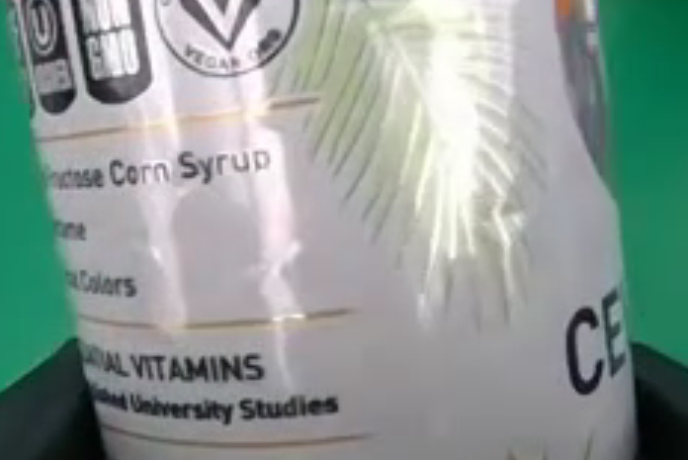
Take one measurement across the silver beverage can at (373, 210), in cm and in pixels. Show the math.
Physical size ≈ 5.0 cm
Opposite edges: (56, 244), (608, 186)
Size in pixels = √((608 - 56)² + (244 - 186)²) = 555 px
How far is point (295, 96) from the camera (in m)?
0.08
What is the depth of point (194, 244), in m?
0.08
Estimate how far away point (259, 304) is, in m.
0.08
